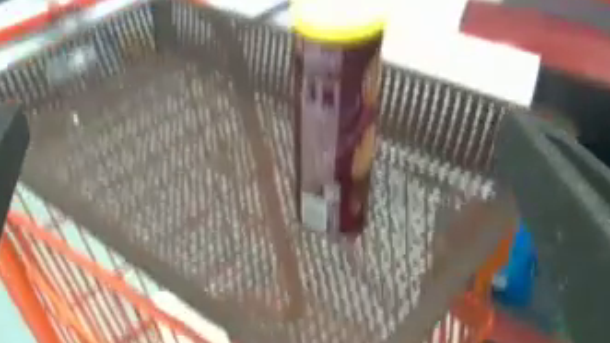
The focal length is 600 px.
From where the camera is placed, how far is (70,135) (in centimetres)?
65.9

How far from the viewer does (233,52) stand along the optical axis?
2.380ft

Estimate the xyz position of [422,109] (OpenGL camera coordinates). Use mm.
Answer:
(112, 60, -612)

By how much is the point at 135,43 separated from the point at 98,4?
0.217 ft

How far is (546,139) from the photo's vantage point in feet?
0.39

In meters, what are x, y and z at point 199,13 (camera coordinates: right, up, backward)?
(-0.130, 0.193, -0.728)

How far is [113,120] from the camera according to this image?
675mm

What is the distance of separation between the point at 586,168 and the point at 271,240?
0.45 metres

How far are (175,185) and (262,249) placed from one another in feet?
0.41

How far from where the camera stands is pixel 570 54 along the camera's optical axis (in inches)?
23.87

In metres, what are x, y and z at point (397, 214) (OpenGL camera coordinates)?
(0.081, -0.039, -0.568)

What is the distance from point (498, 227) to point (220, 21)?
416 mm

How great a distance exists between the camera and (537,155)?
116mm

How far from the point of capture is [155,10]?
0.75 m

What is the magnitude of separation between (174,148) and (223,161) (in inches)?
2.34

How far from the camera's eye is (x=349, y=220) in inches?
21.17

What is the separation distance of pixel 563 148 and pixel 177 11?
27.39 inches

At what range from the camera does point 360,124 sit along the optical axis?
1.551ft
